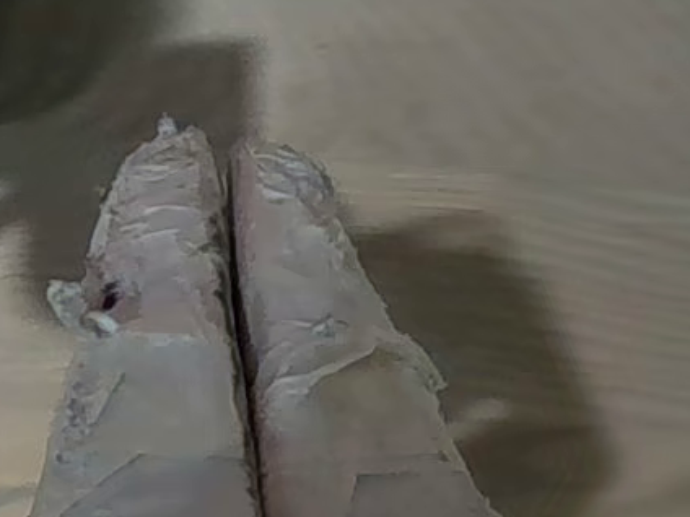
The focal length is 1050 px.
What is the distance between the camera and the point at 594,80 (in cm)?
51.1

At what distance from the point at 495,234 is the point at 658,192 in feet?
0.281

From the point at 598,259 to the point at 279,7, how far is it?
8.25 inches

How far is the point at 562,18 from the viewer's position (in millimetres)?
494

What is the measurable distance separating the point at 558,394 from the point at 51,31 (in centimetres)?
31.7

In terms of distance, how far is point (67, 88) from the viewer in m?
0.420

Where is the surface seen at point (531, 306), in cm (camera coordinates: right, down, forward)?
(8.7, 2.3, 54.2)

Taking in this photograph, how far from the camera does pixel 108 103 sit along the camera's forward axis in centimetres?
42.8

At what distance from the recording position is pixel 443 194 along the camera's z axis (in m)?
0.502

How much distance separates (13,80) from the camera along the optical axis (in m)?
0.410

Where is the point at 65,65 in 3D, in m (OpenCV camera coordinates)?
(-0.114, -0.079, 0.416)

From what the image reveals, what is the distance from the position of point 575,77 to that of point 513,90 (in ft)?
0.100

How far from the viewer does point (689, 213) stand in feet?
1.825

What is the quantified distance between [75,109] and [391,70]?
14.0 centimetres

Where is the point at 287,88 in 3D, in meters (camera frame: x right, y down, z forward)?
(-0.026, -0.073, 0.455)

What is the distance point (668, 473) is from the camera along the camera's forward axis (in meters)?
0.613

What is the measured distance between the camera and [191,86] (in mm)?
439
